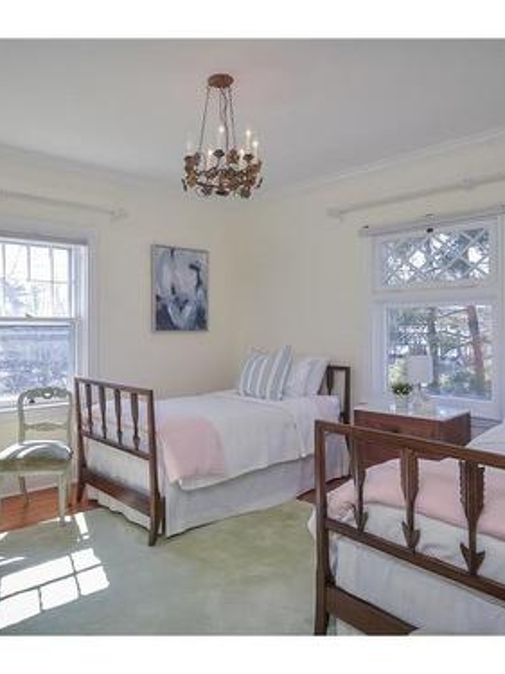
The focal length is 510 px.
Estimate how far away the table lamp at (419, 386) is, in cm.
346.5
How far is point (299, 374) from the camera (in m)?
4.08
